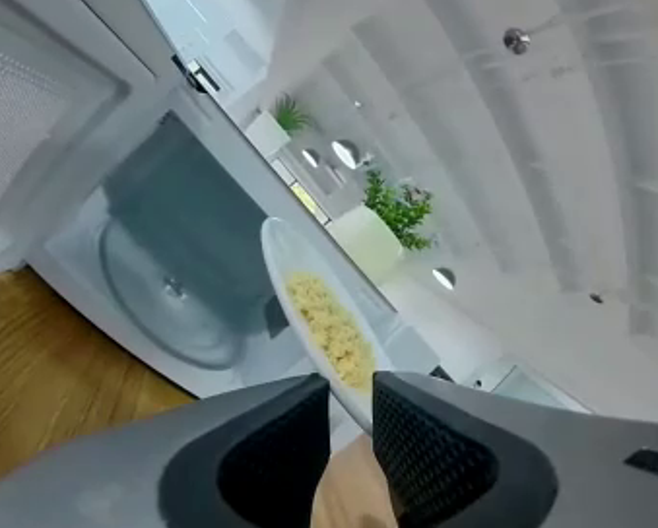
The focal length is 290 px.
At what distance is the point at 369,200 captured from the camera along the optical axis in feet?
1.453

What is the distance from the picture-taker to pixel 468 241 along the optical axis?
5.634m

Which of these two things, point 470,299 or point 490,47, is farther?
point 470,299

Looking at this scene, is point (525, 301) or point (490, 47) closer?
point (490, 47)

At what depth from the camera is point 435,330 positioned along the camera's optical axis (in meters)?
5.622

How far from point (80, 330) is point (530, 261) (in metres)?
5.708

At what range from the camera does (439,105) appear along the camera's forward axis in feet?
11.758

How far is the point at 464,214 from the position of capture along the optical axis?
513.9 cm

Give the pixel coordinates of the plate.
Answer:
(317,313)

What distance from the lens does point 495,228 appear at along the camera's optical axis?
468.6 centimetres

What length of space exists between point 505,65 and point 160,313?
356.6 centimetres

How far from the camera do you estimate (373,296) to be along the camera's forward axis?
1.087 ft

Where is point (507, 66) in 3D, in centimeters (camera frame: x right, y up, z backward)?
(186.0, 202.8, -234.9)

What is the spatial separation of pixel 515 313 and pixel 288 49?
5.974 metres

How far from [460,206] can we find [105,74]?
5.617 m

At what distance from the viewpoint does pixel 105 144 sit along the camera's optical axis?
0.640 ft

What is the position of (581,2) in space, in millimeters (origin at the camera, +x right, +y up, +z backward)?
(1870, 1896, -1227)

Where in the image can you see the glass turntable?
[167, 288]

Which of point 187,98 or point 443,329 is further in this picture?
point 443,329
